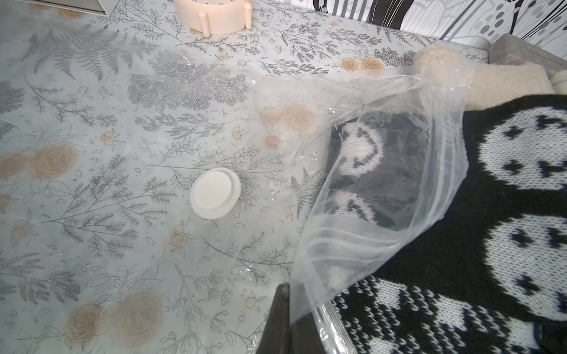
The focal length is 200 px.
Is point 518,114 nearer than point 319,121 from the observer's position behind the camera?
Yes

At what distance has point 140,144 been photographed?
0.768 feet

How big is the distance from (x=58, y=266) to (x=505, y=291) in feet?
1.198

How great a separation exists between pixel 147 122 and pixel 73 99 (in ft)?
0.303

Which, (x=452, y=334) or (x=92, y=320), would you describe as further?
(x=92, y=320)

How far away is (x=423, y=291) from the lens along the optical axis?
0.532ft

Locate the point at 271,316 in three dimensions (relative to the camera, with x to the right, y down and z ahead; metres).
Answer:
(-0.006, 0.047, 0.073)

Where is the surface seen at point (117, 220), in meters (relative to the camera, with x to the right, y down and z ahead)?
(-0.172, 0.041, 0.202)

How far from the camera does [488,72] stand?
30.4 centimetres

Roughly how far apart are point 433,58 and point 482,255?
0.278 meters

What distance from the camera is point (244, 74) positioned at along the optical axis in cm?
29.5

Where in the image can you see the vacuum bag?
(399, 184)

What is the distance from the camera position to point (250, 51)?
31.3cm

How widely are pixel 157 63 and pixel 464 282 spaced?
1.350 ft

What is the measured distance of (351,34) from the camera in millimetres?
362

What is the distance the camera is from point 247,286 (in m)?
0.196

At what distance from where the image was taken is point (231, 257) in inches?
8.01
